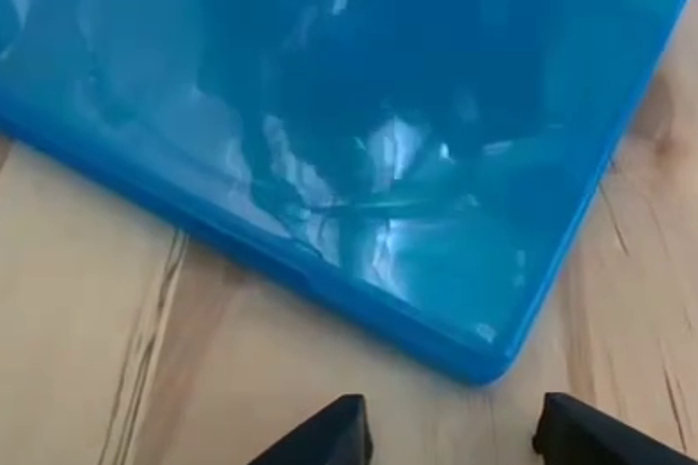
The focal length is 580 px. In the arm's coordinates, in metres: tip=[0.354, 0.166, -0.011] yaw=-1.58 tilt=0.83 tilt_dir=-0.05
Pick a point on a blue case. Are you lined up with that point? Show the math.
Blue case: pixel (364, 135)
Going straight down, the gripper lands at: (454, 414)
Error right in the image ≈ -0.019 m
Error up in the image ≈ 0.061 m
Image right, in the arm's axes = (cos(yaw), sin(yaw)) = (cos(-1.58), sin(-1.58)) = (-0.009, -1.000)
Image up, in the arm's axes = (-sin(yaw), cos(yaw)) = (1.000, -0.009)
Move = error right · image right + error up · image up = -0.019 · (-0.009, -1.000) + 0.061 · (1.000, -0.009) = (0.061, 0.018) m
Goal = tip + move = (0.354, 0.166) + (0.061, 0.018) = (0.415, 0.184) m
Distance to move = √(0.061² + 0.018²) = 0.064 m
Lined up (within 0.02 m)? 0.064 ≥ 0.02, so no
